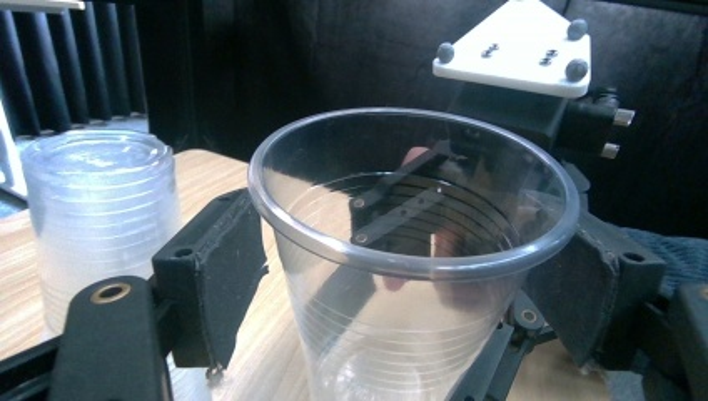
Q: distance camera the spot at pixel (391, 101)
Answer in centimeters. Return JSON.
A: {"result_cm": 124.6}
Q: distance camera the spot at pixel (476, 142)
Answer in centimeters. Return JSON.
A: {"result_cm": 12.0}
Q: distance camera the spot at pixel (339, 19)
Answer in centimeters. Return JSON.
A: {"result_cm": 120.7}
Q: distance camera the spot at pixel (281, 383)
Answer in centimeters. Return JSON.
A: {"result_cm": 26.4}
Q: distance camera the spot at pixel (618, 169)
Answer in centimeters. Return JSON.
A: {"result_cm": 101.5}
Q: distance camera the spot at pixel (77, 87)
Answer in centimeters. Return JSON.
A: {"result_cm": 191.7}
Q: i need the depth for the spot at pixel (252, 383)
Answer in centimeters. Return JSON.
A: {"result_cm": 26.1}
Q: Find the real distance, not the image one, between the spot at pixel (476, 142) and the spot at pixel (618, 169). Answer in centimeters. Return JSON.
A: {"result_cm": 114.2}
